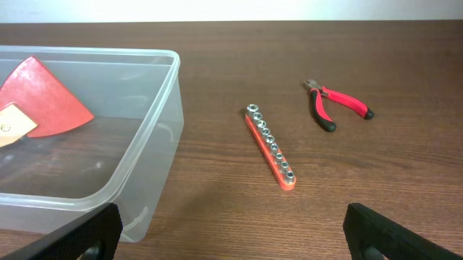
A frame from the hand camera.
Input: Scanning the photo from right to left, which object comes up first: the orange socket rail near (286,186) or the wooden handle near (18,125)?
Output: the orange socket rail
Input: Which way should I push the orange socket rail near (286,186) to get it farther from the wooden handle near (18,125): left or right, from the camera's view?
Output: right
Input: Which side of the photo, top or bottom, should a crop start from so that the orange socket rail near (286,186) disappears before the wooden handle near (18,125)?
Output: bottom
